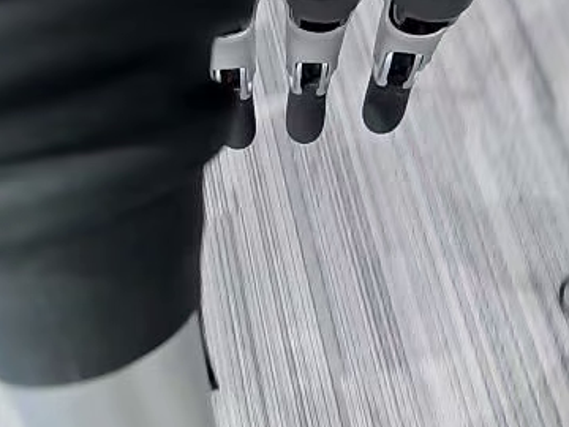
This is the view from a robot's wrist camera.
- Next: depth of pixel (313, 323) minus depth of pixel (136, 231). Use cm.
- 58.2 centimetres
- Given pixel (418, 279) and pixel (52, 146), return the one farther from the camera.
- pixel (418, 279)
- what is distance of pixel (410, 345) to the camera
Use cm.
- 59.7 centimetres
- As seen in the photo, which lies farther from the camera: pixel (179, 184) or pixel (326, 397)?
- pixel (326, 397)
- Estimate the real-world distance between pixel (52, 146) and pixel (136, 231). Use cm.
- 1.5 centimetres
